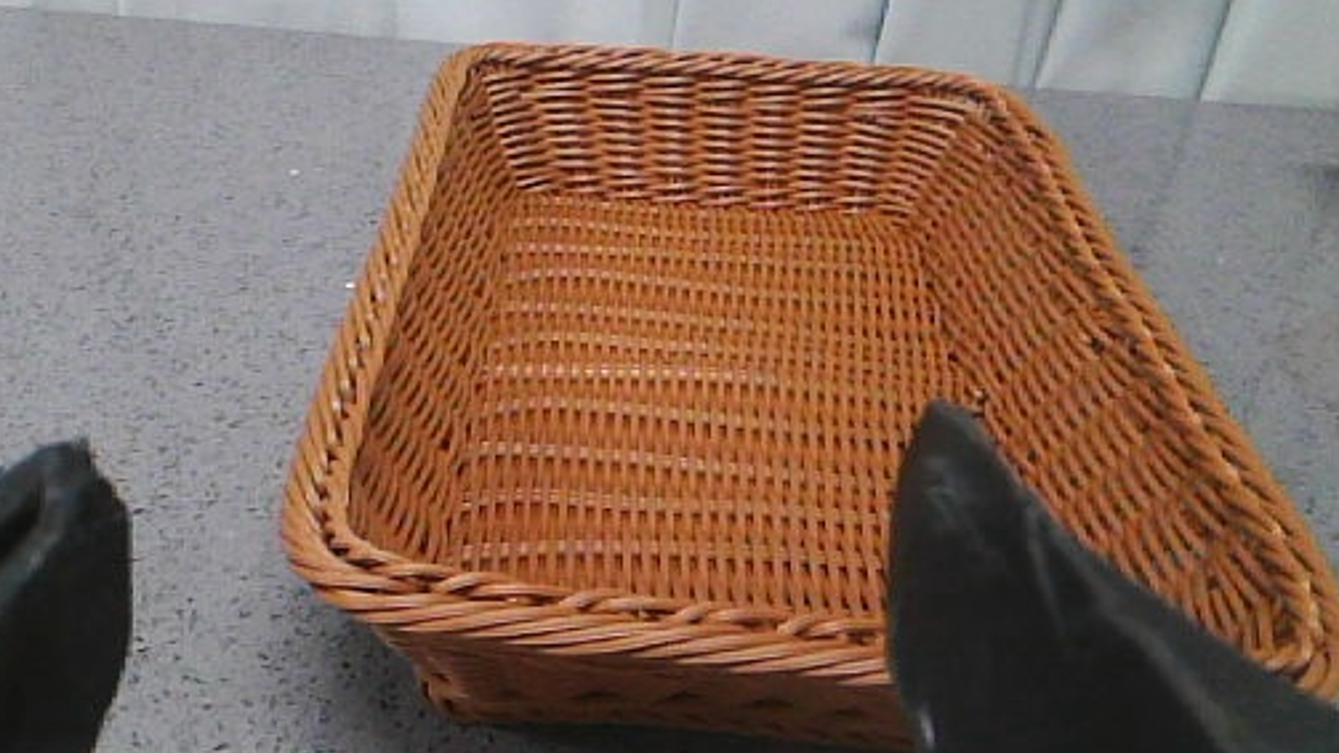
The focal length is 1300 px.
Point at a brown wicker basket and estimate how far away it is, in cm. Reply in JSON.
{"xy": [672, 296], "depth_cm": 50.3}
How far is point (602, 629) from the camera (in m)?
0.272
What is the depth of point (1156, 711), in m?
0.076
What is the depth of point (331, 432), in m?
0.323
